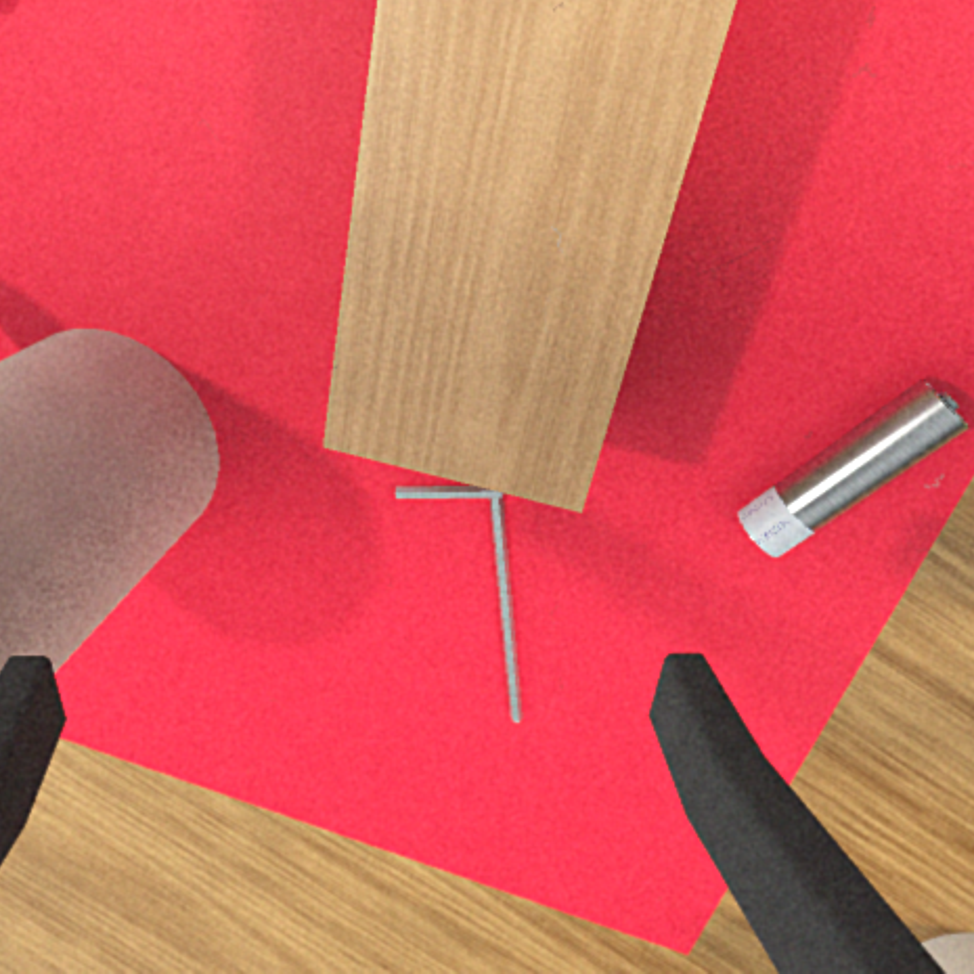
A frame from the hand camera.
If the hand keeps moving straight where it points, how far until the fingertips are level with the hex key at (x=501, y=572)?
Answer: Around 93 millimeters forward.
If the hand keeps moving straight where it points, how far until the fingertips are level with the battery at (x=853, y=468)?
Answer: Around 67 millimeters forward.
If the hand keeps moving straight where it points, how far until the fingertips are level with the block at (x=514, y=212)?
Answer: Around 60 millimeters forward.
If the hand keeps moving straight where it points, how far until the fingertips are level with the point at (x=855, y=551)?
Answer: Around 74 millimeters forward.
